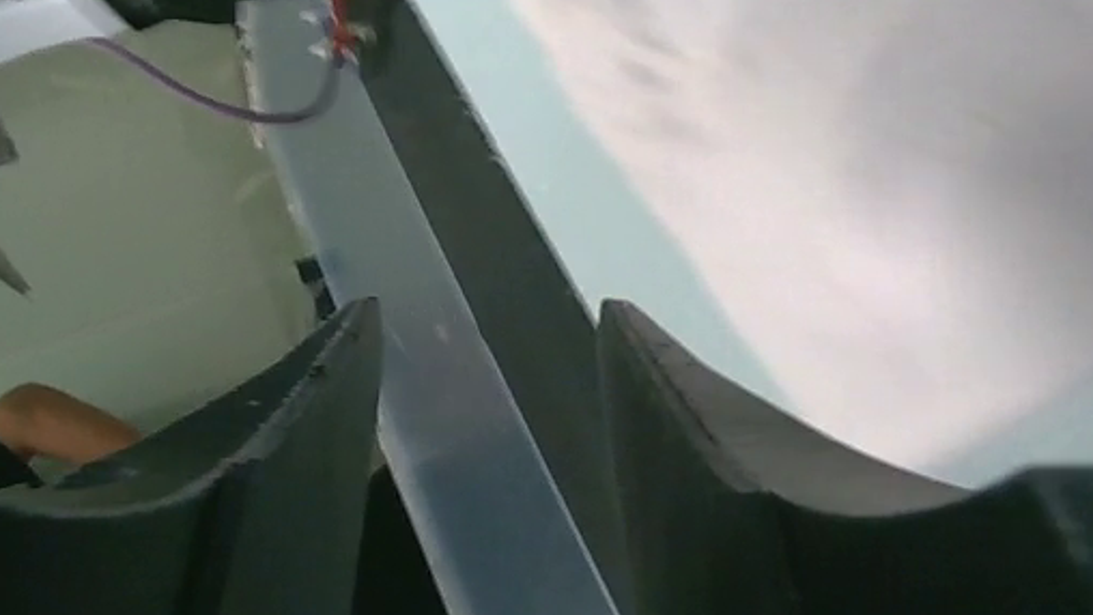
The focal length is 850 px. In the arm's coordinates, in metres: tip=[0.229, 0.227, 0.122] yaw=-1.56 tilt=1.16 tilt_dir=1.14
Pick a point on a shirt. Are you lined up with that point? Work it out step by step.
Shirt: pixel (833, 16)
Spot straight below the gripper: (867, 203)
Offset right in the picture ≈ -0.014 m
Offset up in the picture ≈ 0.039 m
Picture right, in the arm's axes = (cos(yaw), sin(yaw)) = (cos(-1.56), sin(-1.56)) = (0.011, -1.000)
Picture up, in the arm's axes = (-sin(yaw), cos(yaw)) = (1.000, 0.011)
Move = offset right × picture right + offset up × picture up = -0.014 × (0.011, -1.000) + 0.039 × (1.000, 0.011) = (0.039, 0.014) m
New position = tip + move = (0.229, 0.227) + (0.039, 0.014) = (0.268, 0.241) m
Length of the move = √(0.039² + 0.014²) = 0.041 m
Lined up (within 0.02 m)? 0.041 ≥ 0.02, so no
